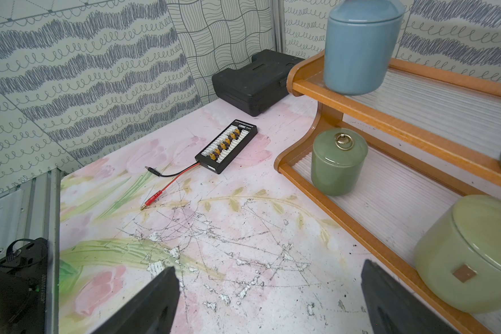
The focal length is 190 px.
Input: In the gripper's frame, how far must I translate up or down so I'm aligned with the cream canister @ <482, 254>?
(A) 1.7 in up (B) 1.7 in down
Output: B
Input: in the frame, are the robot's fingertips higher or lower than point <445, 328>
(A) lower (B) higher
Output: B
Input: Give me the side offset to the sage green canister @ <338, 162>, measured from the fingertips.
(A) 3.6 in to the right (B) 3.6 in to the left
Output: A
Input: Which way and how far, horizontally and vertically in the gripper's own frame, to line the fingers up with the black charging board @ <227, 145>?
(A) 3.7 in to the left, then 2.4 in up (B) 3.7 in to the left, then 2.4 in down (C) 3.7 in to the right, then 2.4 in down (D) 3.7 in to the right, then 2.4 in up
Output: B
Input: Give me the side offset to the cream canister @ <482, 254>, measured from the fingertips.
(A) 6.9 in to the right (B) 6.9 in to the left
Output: A
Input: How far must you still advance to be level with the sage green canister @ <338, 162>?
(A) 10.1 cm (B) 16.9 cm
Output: B
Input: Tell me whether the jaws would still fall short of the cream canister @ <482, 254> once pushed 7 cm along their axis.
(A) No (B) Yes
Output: A
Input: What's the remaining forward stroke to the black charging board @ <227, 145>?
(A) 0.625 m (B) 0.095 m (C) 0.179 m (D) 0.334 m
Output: D
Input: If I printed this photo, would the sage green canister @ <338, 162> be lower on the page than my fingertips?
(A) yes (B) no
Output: B
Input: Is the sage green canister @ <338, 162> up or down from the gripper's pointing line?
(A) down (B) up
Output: A
